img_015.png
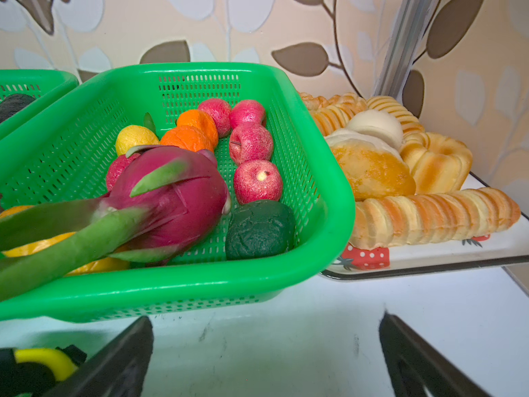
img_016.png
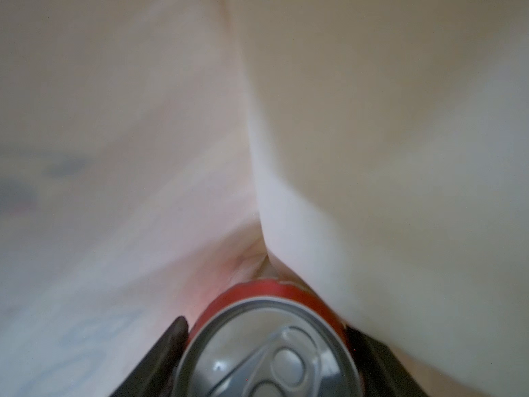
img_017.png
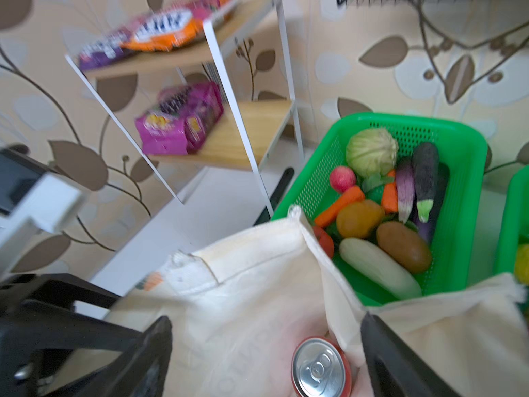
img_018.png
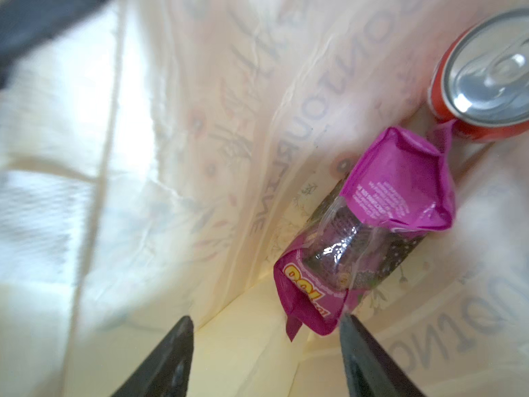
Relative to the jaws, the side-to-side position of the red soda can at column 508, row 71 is 13.0 cm right.
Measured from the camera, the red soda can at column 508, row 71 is 12.2 cm away.
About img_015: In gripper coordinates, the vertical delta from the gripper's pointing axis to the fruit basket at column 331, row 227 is 1.4 cm up.
